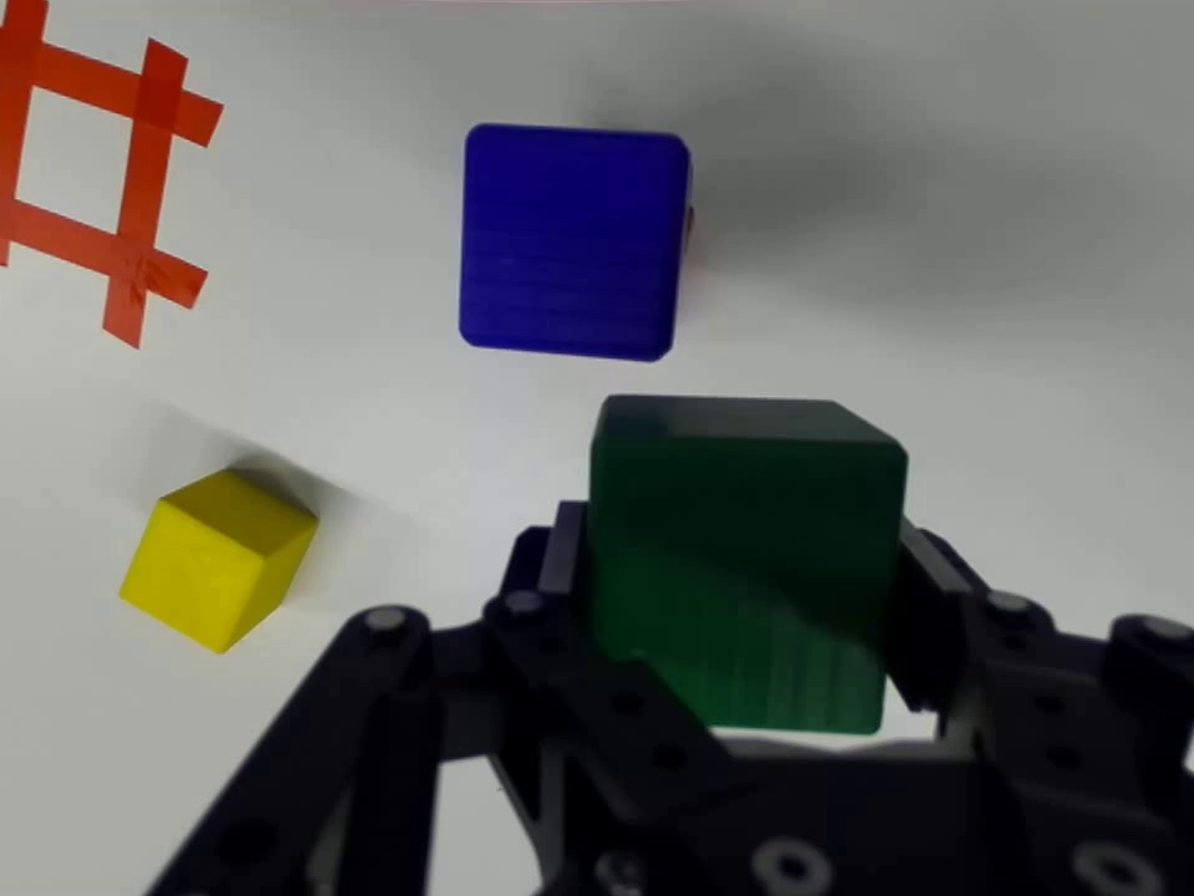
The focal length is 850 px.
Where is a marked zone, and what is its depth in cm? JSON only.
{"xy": [72, 238], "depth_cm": 36.9}
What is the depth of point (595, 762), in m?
0.087
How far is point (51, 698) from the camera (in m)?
0.425
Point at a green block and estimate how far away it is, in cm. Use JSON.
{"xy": [730, 522], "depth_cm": 14.1}
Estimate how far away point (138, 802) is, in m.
0.430
